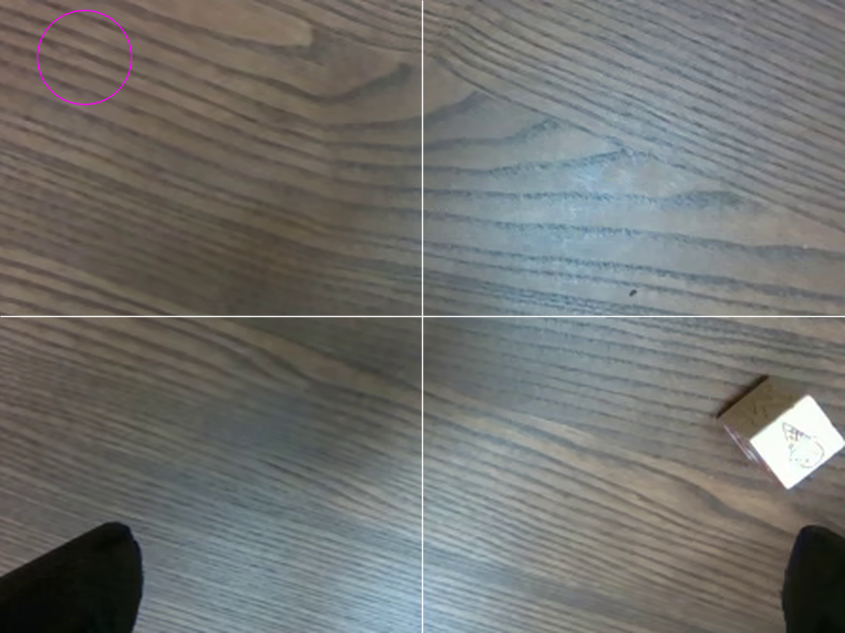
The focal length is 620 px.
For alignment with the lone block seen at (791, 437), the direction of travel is right.
